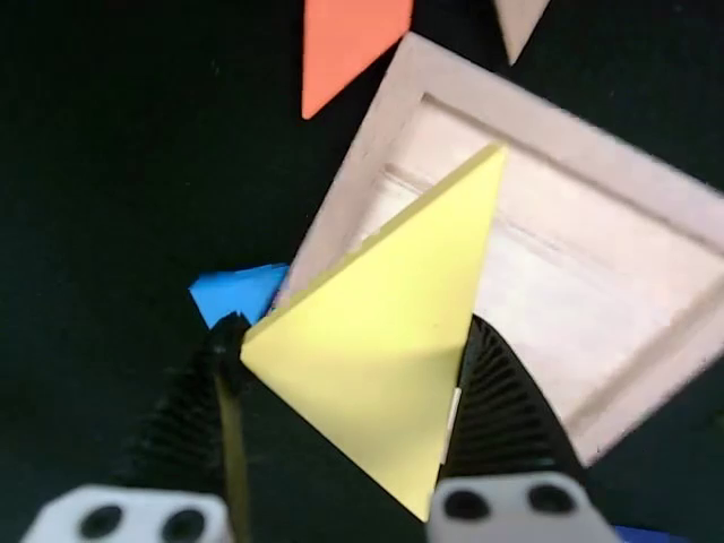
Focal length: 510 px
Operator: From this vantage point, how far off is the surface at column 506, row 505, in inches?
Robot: about 2.9 in
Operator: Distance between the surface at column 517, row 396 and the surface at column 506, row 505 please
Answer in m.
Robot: about 0.029 m
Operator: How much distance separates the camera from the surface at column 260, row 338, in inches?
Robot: about 4.5 in
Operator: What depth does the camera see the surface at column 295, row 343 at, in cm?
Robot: about 11.7 cm
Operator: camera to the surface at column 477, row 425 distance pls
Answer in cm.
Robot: about 9.2 cm
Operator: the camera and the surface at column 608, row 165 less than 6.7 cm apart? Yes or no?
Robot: no
